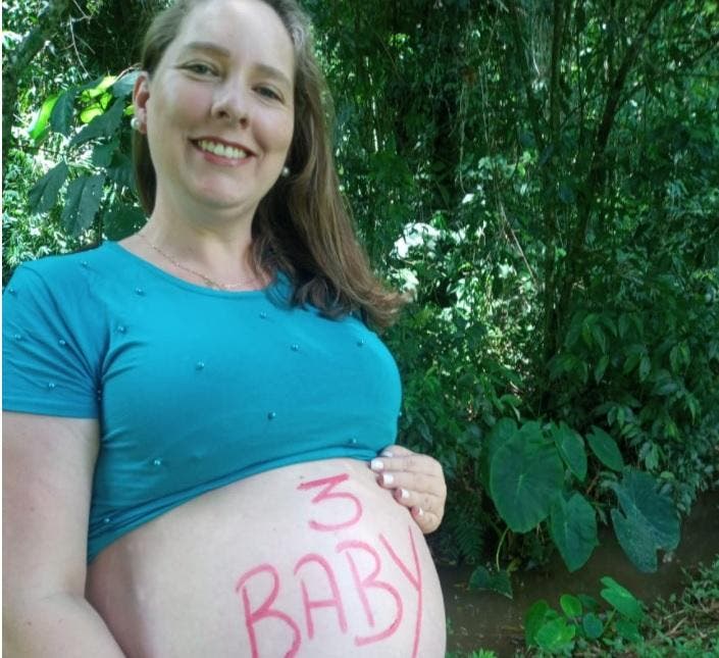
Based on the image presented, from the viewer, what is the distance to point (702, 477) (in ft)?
13.4

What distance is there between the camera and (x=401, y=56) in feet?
12.2

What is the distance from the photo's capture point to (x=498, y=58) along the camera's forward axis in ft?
12.0

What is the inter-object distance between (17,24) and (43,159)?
482 mm

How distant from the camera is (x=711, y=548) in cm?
417

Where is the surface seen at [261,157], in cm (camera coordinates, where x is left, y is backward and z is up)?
(14, -139, 25)

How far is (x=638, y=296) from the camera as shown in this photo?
3.43 metres

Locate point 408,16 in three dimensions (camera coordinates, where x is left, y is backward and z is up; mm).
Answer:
(-186, -3635, 1189)

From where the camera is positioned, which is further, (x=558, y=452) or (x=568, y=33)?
(x=568, y=33)

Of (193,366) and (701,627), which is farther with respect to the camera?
(701,627)

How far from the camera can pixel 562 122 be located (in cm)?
350

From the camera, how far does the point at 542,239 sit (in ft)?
12.1

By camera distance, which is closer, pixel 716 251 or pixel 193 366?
pixel 193 366

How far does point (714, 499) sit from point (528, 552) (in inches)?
43.1

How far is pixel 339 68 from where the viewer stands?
348cm

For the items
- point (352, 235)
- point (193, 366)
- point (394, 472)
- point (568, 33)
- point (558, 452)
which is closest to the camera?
point (193, 366)

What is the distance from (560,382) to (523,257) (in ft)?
1.74

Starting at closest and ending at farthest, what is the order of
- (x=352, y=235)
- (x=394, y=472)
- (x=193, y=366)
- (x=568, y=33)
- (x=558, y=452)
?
1. (x=193, y=366)
2. (x=394, y=472)
3. (x=352, y=235)
4. (x=558, y=452)
5. (x=568, y=33)

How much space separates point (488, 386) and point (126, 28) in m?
1.74

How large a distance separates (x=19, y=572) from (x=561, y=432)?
7.11 feet

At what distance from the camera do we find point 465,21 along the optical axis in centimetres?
363

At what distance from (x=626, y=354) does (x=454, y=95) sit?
1229 mm

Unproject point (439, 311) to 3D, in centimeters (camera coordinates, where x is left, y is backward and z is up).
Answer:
(-28, -333, 6)
